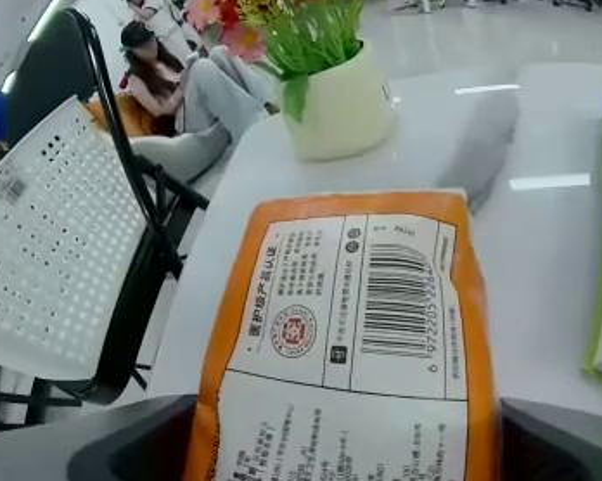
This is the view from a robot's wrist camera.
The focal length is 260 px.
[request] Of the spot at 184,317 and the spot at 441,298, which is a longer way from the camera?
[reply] the spot at 184,317
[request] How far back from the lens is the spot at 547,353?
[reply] around 87 mm
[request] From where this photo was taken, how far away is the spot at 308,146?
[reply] around 233 mm
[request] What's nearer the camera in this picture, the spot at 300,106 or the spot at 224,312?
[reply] the spot at 224,312
